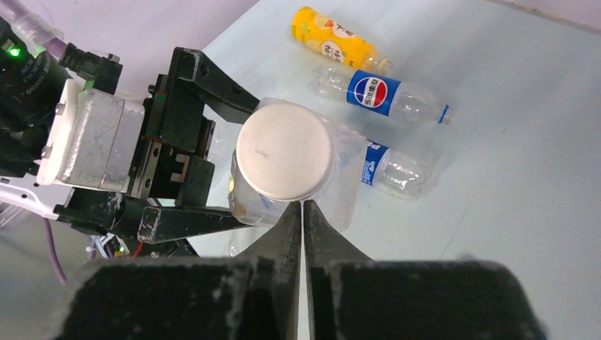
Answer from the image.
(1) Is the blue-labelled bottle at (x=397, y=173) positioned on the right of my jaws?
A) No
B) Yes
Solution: B)
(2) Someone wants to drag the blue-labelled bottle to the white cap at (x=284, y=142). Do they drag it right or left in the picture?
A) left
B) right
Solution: A)
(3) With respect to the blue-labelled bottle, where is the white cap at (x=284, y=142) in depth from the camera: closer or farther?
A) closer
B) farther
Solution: A)
